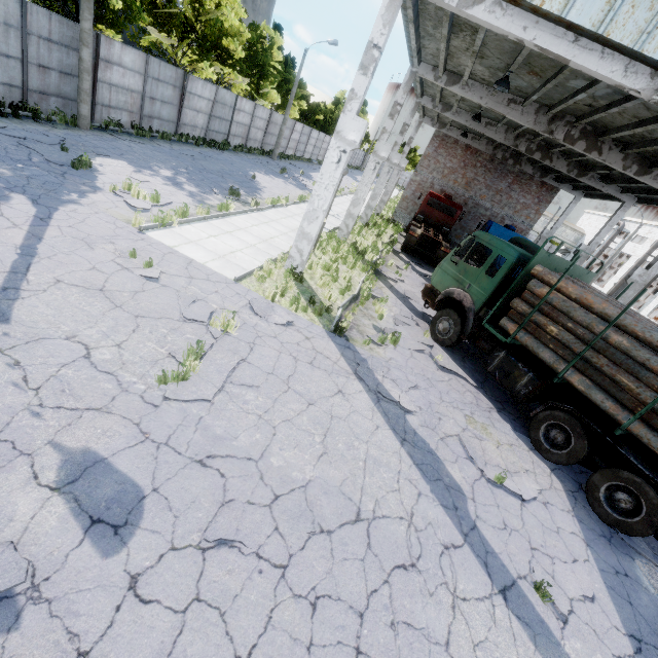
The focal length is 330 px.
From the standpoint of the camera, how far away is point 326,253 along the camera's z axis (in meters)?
14.1

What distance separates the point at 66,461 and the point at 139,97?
2099 cm

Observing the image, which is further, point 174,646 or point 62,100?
point 62,100

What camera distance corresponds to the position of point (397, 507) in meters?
5.19

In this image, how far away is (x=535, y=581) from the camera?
5.02 meters

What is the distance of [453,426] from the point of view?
762 centimetres

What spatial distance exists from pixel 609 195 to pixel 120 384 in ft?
92.4

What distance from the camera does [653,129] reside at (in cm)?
1062

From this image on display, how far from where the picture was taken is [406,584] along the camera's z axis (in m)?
4.29

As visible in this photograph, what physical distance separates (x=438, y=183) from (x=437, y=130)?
12.7 feet

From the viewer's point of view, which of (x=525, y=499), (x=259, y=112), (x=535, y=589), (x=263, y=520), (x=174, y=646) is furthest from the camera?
(x=259, y=112)

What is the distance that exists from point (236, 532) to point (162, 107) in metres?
23.6

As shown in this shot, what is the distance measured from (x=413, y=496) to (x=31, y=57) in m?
19.9

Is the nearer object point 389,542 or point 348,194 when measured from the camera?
point 389,542

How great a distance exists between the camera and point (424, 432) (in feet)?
23.0

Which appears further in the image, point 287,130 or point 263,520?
point 287,130

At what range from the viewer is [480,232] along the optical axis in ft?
33.2

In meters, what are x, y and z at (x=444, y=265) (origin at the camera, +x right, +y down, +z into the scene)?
(3.89, -2.13, 11.07)

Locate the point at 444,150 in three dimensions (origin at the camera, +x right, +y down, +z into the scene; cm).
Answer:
(917, -1415, 2609)

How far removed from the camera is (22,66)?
41.4ft

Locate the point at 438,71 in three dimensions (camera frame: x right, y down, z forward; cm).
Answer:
(449, -1055, 1348)

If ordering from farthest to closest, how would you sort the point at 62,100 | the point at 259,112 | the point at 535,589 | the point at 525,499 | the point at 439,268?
the point at 259,112 → the point at 62,100 → the point at 439,268 → the point at 525,499 → the point at 535,589

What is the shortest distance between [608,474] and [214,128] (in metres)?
28.9
